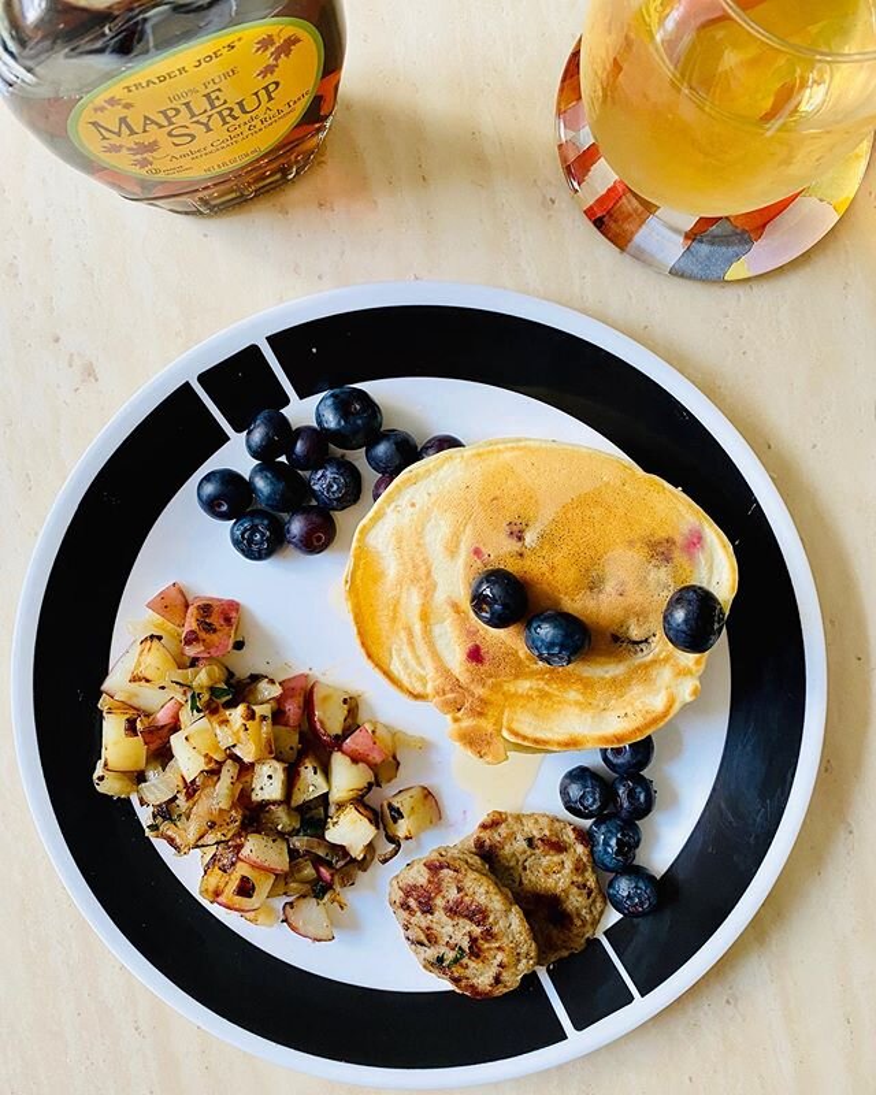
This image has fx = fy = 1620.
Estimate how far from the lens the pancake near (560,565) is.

Approximately 49.5 centimetres.

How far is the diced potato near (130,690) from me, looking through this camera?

Approximately 53.2 centimetres.

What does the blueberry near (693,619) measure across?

Approximately 2.0 centimetres.

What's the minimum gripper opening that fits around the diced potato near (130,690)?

Approximately 1.8 centimetres.

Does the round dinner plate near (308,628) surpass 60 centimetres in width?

No.

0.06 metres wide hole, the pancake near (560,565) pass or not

No.

